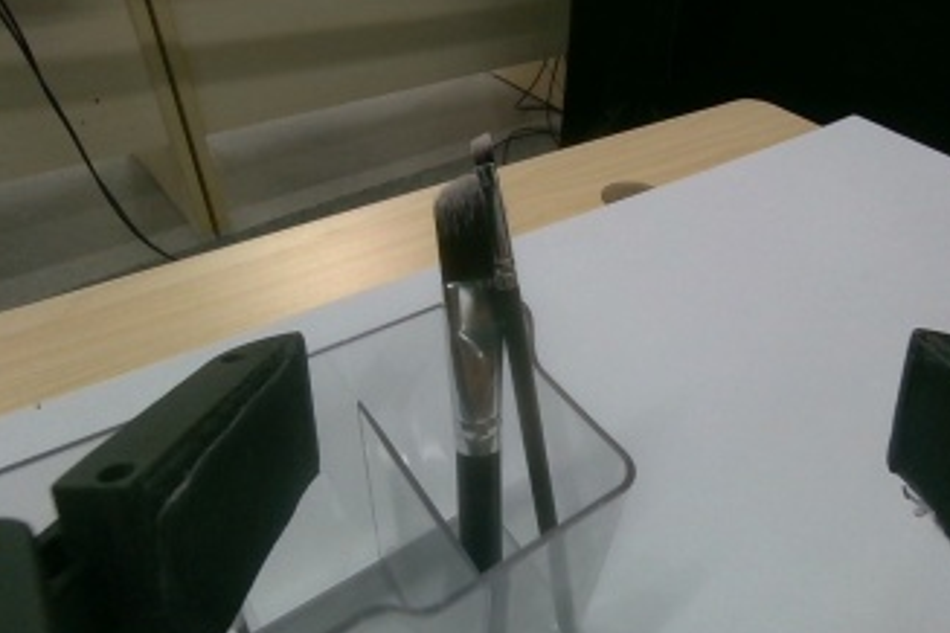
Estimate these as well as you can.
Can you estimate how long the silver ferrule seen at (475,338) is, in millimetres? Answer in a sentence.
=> The estimate for the length of the silver ferrule seen at (475,338) is 43 millimetres.
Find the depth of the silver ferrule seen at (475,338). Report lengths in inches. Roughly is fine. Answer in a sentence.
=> The z-distance from the camera to the silver ferrule seen at (475,338) is 6 inches.
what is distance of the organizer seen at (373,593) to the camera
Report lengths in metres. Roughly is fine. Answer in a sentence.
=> Relative to the camera, the organizer seen at (373,593) sits at a depth of 0.20 metres.
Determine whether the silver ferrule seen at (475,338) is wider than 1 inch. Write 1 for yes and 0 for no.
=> 0
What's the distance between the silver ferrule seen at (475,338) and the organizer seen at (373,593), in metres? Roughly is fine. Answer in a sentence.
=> Measured point to point, the silver ferrule seen at (475,338) and the organizer seen at (373,593) are 0.10 metres apart.
